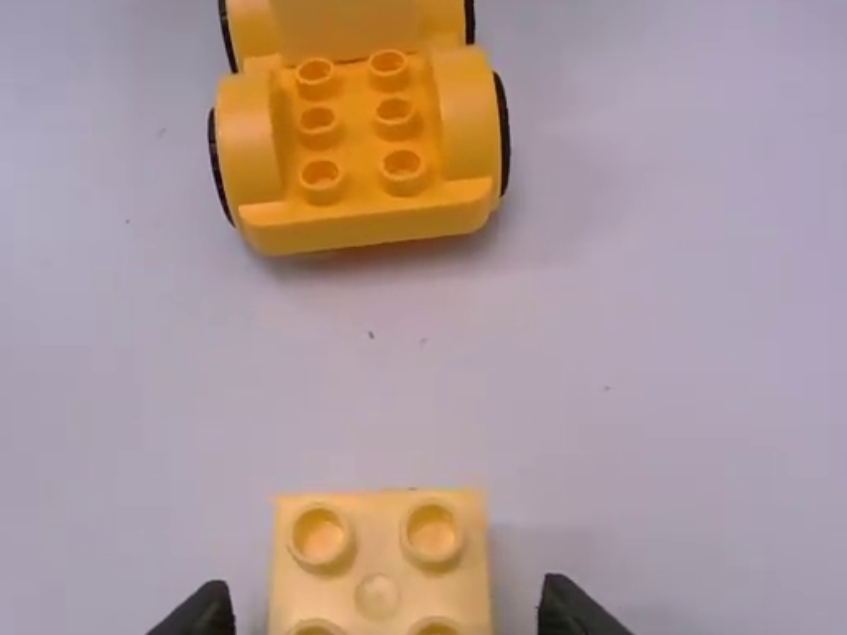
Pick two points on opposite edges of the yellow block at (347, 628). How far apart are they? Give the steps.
Physical size ≈ 3.1 cm
Endpoints: (268, 628), (490, 628)
Apparent size = 490 - 268 = 222 px
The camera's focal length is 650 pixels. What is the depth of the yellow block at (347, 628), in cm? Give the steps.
Depth = focal length · physical size / apparent size = 650 · 3.1 / 222 = 9.1 cm
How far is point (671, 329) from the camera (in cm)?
13.0
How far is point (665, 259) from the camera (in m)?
0.14
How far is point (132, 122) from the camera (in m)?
0.17
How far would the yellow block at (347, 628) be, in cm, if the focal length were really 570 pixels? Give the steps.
Depth = focal length · physical size / apparent size = 570 · 3.1 / 222 = 8.0 cm
